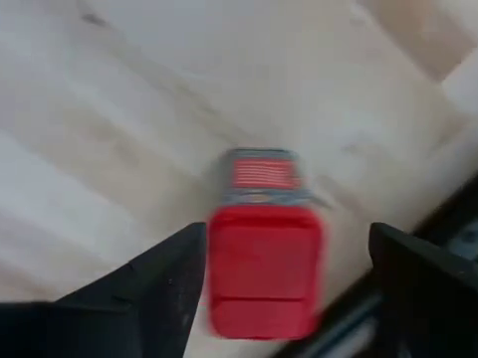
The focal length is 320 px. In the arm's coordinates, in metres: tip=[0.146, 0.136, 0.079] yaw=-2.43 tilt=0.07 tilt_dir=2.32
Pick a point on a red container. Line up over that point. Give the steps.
Red container: pixel (264, 268)
Spot straight below the gripper: (287, 204)
Gap right in the image ≈ -0.010 m
Gap up in the image ≈ -0.025 m
Image right, in the arm's axes = (cos(yaw), sin(yaw)) = (cos(-2.43), sin(-2.43)) = (-0.757, -0.653)
Image up, in the arm's axes = (-sin(yaw), cos(yaw)) = (0.653, -0.757)
Move = gap right × image right + gap up × image up = -0.010 × (-0.757, -0.653) + (-0.025) × (0.653, -0.757) = (-0.009, 0.025) m
New position = tip + move = (0.146, 0.136) + (-0.009, 0.025) = (0.137, 0.161) m
Distance to move = √((-0.009)² + 0.025²) = 0.027 m
Lined up before moving (within 0.02 m)? 0.027 ≥ 0.02, so no
